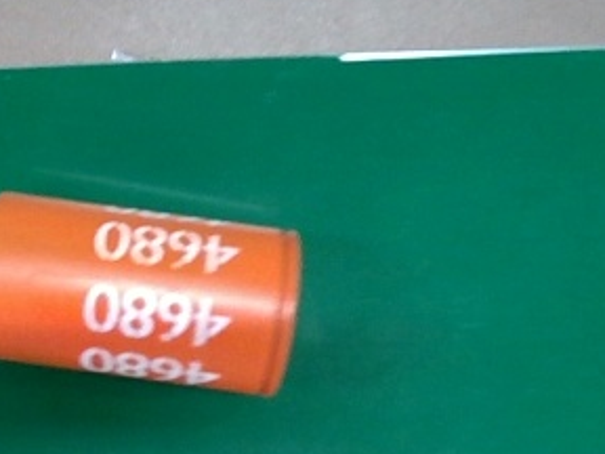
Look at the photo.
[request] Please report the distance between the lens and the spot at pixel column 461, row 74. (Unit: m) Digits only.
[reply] 0.243
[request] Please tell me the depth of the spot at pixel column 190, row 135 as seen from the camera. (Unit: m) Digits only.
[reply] 0.232
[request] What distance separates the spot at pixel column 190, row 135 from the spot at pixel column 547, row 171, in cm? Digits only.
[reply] 10.2
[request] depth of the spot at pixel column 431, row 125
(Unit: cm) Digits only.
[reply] 24.2
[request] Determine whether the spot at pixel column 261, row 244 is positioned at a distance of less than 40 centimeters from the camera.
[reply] Yes.
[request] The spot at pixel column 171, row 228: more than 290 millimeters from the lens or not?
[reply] No.
